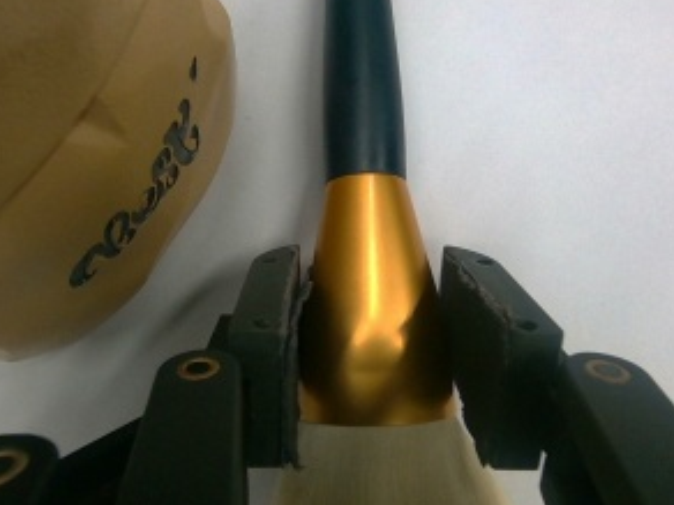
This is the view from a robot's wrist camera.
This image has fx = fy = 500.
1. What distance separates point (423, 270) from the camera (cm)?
8.8 cm
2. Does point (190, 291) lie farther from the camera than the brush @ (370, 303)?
yes
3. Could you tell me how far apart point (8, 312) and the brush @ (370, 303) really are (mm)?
55 mm
